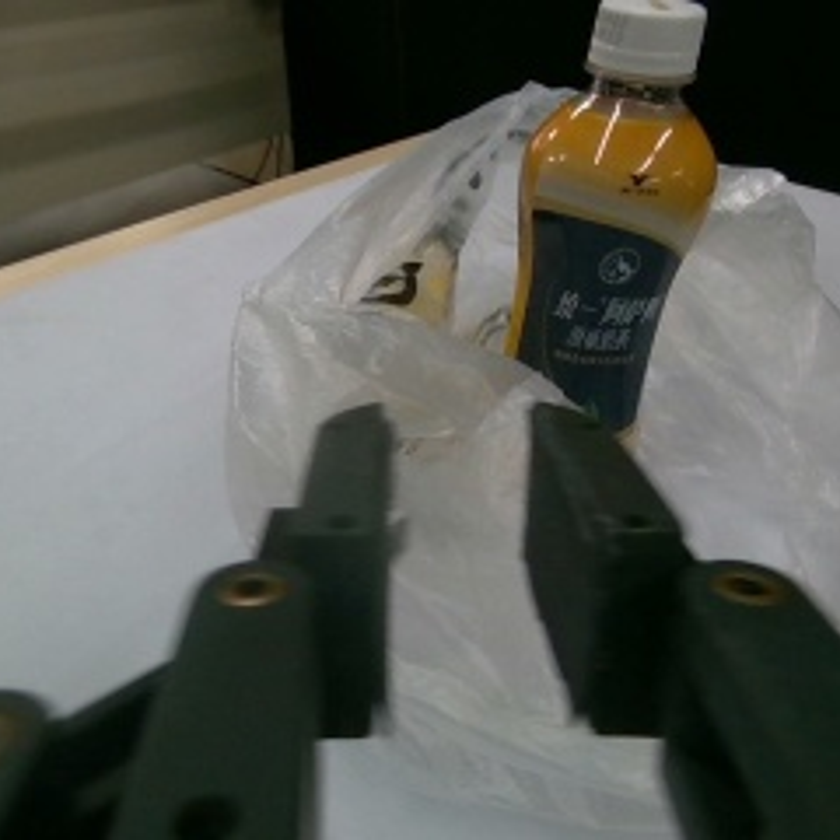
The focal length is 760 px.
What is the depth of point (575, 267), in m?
0.24
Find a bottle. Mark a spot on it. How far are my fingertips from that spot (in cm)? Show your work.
Where the fingertips would meet: at (450, 470), depth ≈ 11.4 cm
Bottle: at (617, 155), depth ≈ 22.1 cm
Forward = object depth − fingertip depth = 22.1 − 11.4 = 10.7 cm
Right of the fingertips ≈ 5.8 cm
Down from the fingertips ≈ -8.5 cm
Straight-line distance = √(forward² + right² + down²) = √(10.7² + 5.8² + (-8.5)²) = 14.8 cm
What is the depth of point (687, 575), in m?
0.07
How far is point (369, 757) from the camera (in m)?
0.21
